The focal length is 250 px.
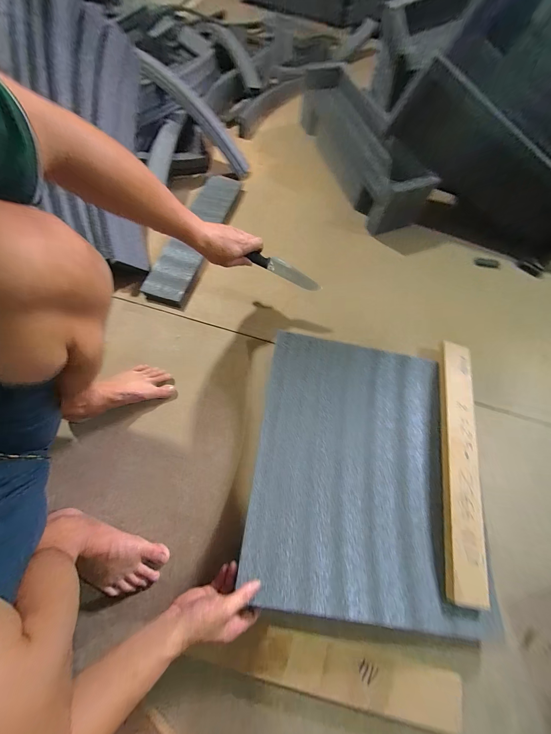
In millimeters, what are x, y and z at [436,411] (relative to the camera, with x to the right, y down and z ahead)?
(373, 103, 581)

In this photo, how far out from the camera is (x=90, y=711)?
0.280 m

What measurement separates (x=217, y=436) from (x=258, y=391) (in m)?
0.136

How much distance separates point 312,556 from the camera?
0.454 metres

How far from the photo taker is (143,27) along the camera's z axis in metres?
0.940

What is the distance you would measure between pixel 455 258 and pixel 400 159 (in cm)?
33.9

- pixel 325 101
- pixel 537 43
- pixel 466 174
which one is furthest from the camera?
pixel 325 101

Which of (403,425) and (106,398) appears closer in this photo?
(106,398)

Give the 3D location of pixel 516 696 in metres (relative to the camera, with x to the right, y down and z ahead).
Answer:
(0.452, 0.618, 0.469)

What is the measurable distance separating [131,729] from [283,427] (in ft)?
1.720

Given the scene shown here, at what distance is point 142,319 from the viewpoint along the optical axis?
67.1cm

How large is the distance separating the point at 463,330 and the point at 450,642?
0.671m

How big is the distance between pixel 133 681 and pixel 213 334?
58.8cm

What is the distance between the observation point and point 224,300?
27.38 inches

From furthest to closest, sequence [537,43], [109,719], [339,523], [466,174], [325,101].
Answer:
[325,101]
[466,174]
[537,43]
[339,523]
[109,719]

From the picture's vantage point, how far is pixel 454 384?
59.0 centimetres

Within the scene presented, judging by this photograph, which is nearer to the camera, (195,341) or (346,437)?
(346,437)

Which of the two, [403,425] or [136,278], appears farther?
[136,278]

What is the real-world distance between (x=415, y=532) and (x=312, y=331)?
0.498 metres

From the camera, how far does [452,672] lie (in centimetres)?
42.0

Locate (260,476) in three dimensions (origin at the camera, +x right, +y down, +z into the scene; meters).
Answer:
(-0.031, 0.222, 0.509)

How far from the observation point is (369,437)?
0.557 m

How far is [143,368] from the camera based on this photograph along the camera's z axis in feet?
1.946
